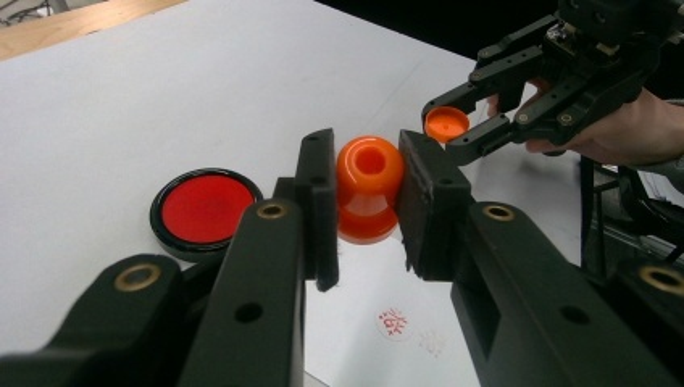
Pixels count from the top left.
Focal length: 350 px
Which fits the blank to make this true, closer to or farther from: 'the orange knob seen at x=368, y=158 is ___ the camera than the orange lid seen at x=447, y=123'?
A: farther from
B: closer to
Answer: B
Under the convention that brightness falls off with distance from the lens in a depth image, which object shows up more dimly, the orange lid or the orange knob?
A: the orange knob
B: the orange lid
Answer: B
Suppose someone mistakenly exchanged the positions of the black-rimmed red disc and the orange lid. Would the black-rimmed red disc end up on the right or left of the orange lid from this camera's view?
A: right
B: left
Answer: A
Measured horizontally, which is nearer the left border of the photo: the orange lid or the black-rimmed red disc?
A: the orange lid
B: the black-rimmed red disc
Answer: B
